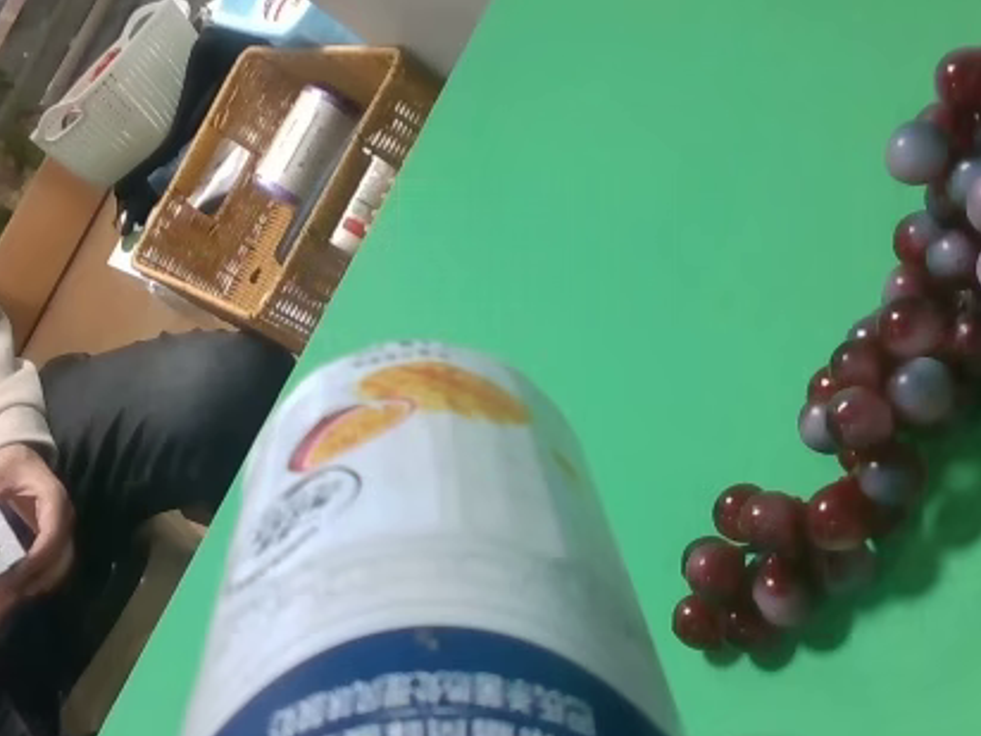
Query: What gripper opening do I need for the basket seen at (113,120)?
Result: ~0.09 meters
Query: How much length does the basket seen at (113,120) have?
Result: ~0.19 meters
